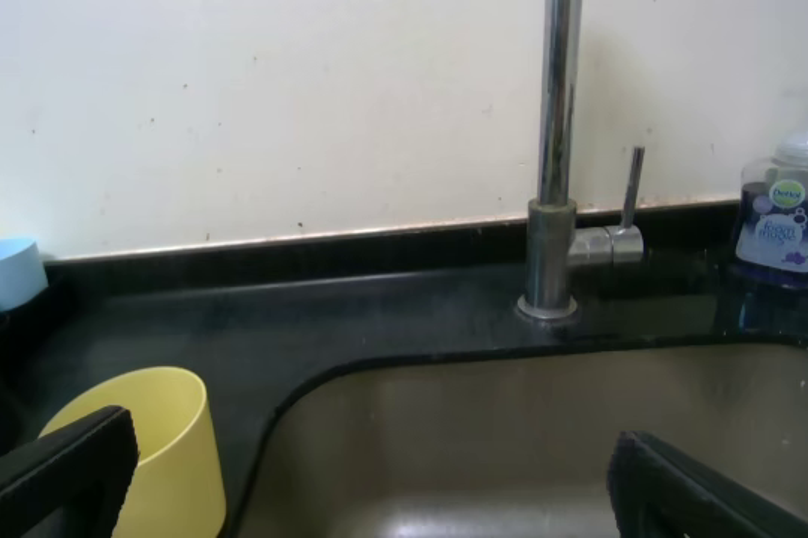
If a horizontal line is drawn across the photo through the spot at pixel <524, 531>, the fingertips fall above it.
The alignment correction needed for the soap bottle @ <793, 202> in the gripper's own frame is 33 cm to the right and 6 cm down.
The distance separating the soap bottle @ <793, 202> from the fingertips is 45 cm.
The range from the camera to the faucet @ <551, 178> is 37 cm.
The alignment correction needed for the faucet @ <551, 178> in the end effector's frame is 13 cm to the right and 4 cm down.
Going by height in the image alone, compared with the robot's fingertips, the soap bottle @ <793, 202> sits higher.
